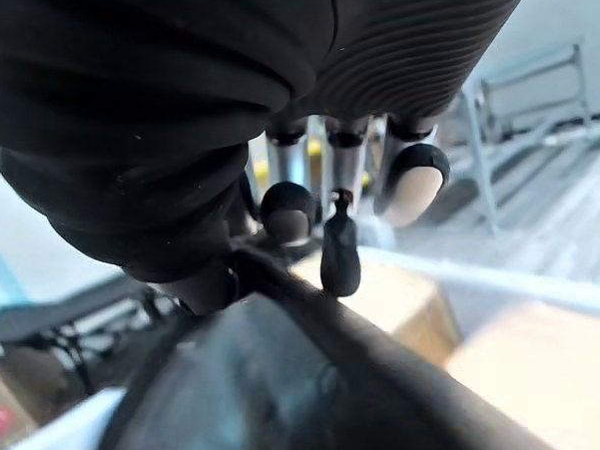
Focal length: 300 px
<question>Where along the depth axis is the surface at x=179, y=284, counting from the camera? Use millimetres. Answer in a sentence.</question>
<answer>The estimated depth of the surface at x=179, y=284 from the camera is 81 millimetres.</answer>
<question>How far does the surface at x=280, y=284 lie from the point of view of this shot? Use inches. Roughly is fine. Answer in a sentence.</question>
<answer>In camera coordinates, the surface at x=280, y=284 has a depth of 4 inches.</answer>
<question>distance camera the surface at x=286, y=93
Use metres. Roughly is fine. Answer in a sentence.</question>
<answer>The range from the camera to the surface at x=286, y=93 is 0.06 metres.</answer>
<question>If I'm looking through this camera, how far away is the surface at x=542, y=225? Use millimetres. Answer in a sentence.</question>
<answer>Seen from the camera, the surface at x=542, y=225 lies at a depth of 1120 millimetres.</answer>
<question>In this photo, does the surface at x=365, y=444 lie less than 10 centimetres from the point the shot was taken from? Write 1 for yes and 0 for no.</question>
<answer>1</answer>
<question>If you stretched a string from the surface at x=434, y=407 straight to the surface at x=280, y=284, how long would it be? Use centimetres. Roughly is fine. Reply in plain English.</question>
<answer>Straight-line distance, the surface at x=434, y=407 to the surface at x=280, y=284: 6 centimetres.</answer>
